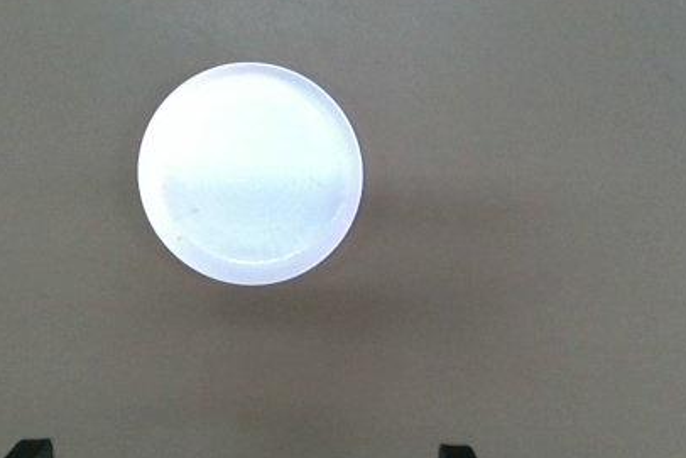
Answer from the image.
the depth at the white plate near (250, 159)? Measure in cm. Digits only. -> 54.6
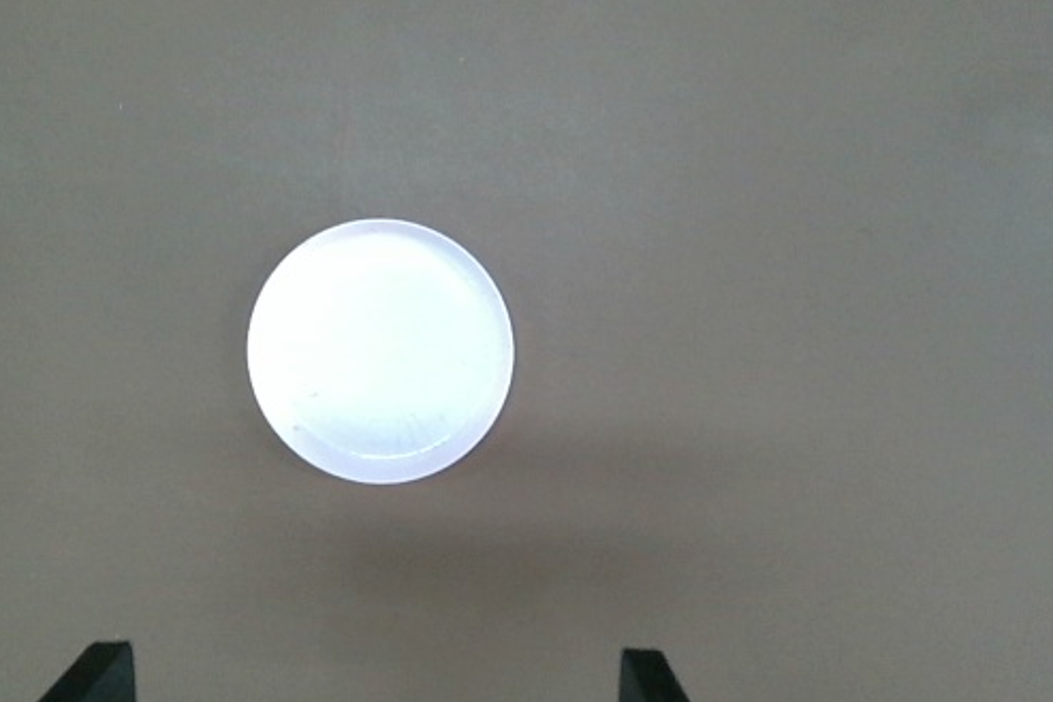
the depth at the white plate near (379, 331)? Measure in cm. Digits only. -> 58.4
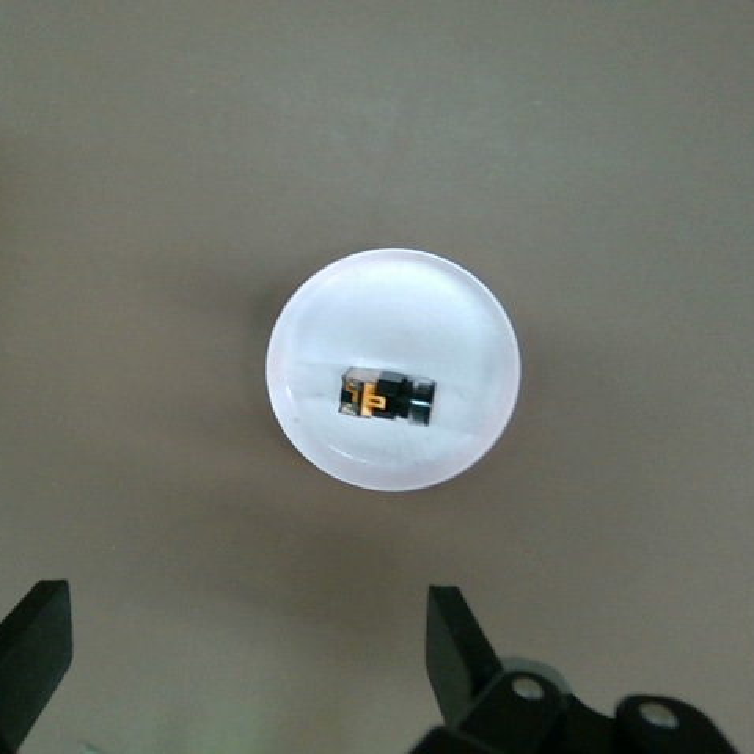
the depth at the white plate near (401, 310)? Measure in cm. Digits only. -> 44.5
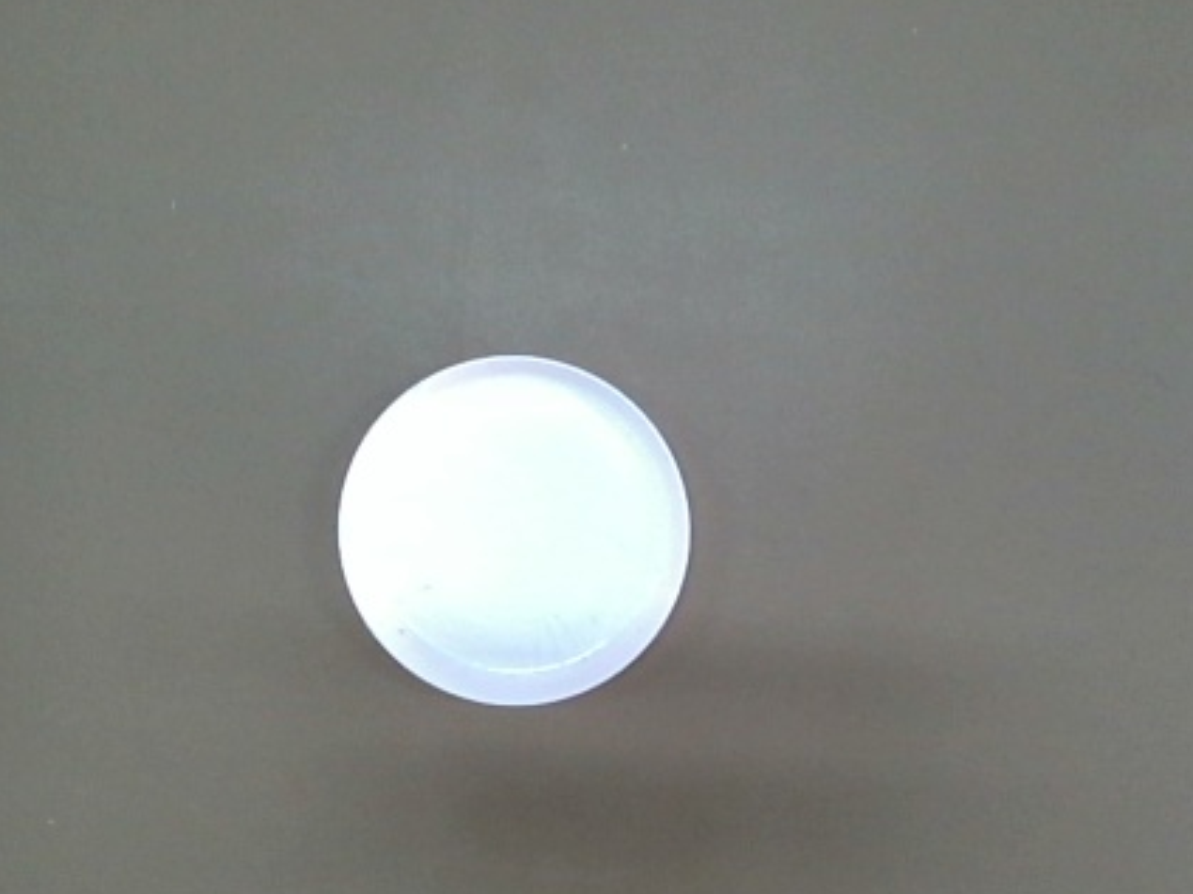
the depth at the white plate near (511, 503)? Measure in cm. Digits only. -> 58.4
